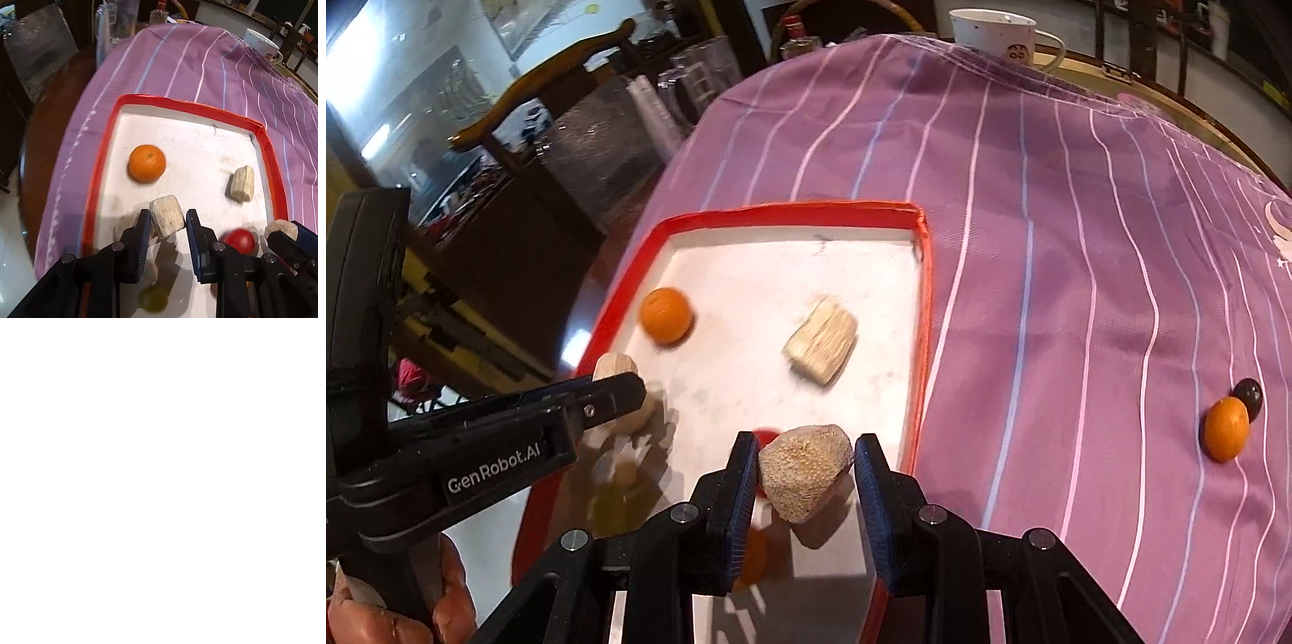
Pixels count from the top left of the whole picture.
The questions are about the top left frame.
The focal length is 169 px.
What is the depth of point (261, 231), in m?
0.173
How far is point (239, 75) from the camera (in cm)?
29.9
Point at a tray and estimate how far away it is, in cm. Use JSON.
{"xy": [191, 106], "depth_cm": 20.0}
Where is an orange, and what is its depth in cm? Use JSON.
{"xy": [146, 164], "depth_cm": 15.1}
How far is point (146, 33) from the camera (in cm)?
21.0
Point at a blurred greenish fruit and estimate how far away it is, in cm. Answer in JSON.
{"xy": [154, 298], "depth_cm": 10.8}
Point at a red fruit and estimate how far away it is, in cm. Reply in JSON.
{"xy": [241, 239], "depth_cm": 13.8}
